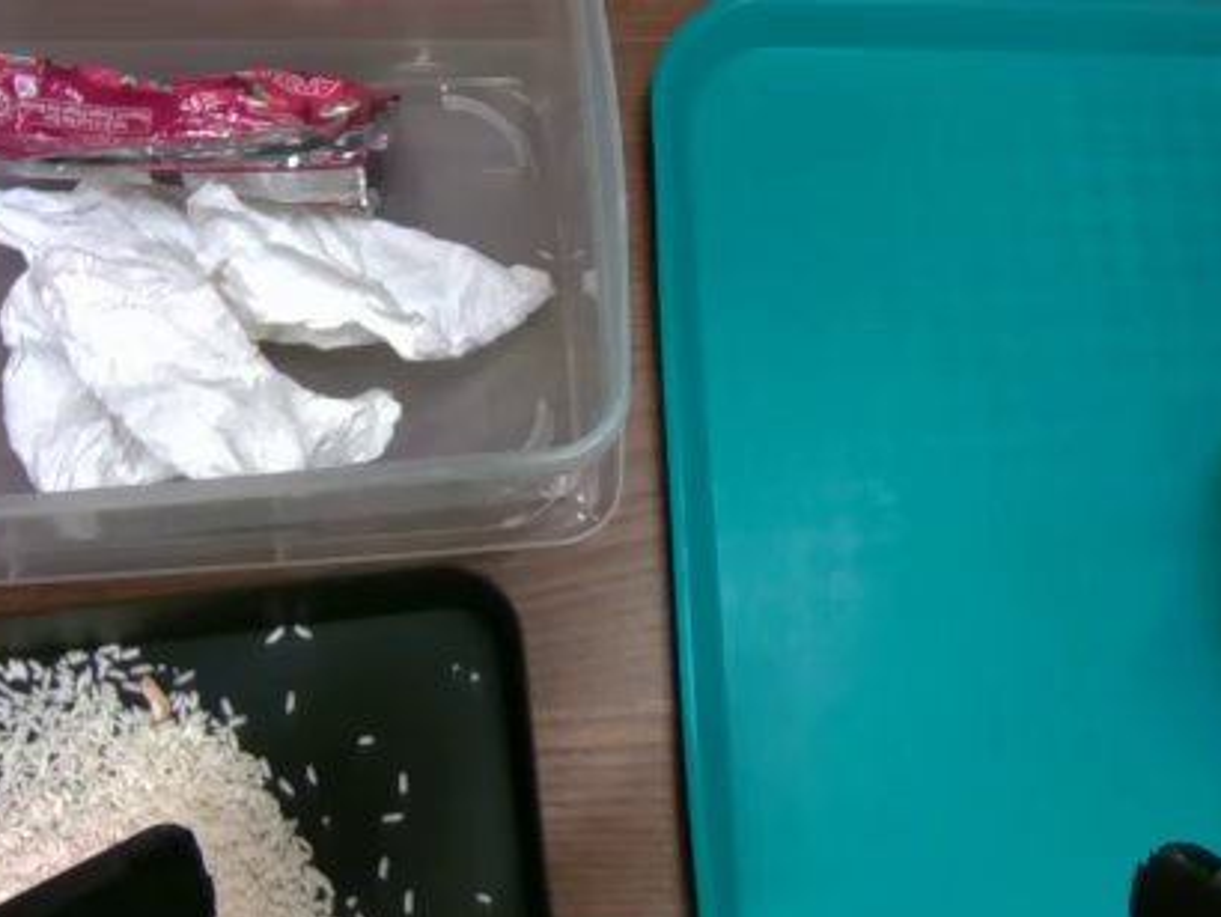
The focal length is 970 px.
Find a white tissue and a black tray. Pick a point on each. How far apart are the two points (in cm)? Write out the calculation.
White tissue: at (332, 278), depth: about 29.8 cm
Black tray: at (406, 674), depth: about 32.3 cm
Gap in the image plane: about 12.7 cm
Depth gap = 32.3 - 29.8 = 2.5 cm
Distance = sqrt(gap in the image plane^2 + depth gap^2) = sqrt(12.7^2 + 2.5^2) = 12.9 cm
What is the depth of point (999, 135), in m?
0.383
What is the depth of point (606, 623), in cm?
33.6
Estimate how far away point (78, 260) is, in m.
0.287
